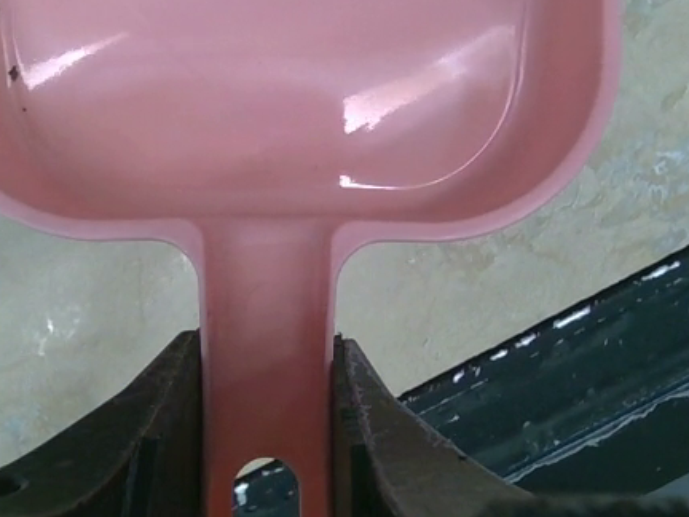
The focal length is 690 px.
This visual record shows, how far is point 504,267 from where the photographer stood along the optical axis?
30.1 centimetres

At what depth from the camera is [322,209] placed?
0.158 meters

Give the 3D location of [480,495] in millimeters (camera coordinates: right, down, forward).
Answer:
(13, 24, 70)

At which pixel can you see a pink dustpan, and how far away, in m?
[257,24], 0.159 m

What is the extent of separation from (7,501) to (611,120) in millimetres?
280

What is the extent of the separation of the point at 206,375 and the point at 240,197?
0.159 ft

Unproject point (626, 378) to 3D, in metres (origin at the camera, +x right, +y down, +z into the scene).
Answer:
(0.131, 0.056, 0.329)

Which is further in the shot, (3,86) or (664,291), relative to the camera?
(664,291)

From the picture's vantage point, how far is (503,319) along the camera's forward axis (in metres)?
0.310

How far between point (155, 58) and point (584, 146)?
0.096 meters

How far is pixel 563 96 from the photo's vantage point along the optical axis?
0.147 m

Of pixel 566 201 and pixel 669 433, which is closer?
pixel 566 201

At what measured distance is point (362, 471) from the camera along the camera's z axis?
0.263ft

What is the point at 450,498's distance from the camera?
0.228 ft

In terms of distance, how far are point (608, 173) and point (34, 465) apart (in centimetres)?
27.1

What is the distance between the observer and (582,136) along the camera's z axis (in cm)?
13.7

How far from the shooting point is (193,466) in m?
0.115

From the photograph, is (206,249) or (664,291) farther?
(664,291)
